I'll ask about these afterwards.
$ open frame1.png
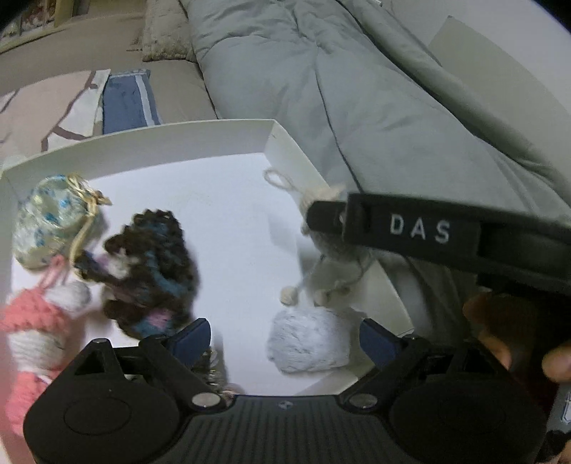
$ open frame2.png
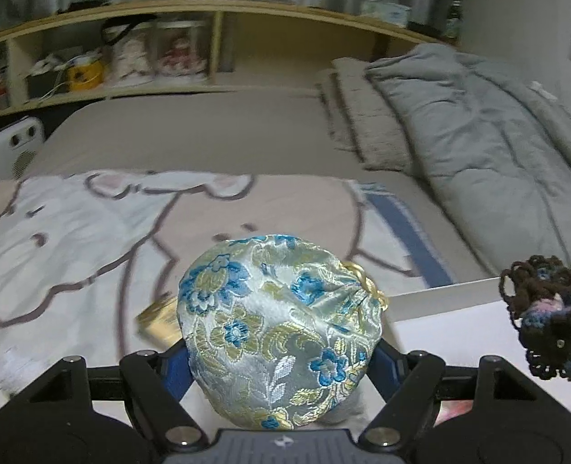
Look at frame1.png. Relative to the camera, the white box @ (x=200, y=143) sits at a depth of 258 millimeters.
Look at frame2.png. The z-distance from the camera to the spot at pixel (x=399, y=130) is 749 millimeters.
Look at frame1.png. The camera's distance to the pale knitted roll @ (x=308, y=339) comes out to 173 millimeters.
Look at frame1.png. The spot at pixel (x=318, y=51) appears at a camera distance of 332 millimeters.
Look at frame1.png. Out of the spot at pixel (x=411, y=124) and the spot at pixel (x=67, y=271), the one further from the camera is the spot at pixel (x=411, y=124).
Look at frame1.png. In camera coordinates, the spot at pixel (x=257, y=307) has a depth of 211 millimeters.
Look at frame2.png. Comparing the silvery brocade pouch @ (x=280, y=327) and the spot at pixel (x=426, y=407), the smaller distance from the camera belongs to the spot at pixel (x=426, y=407).
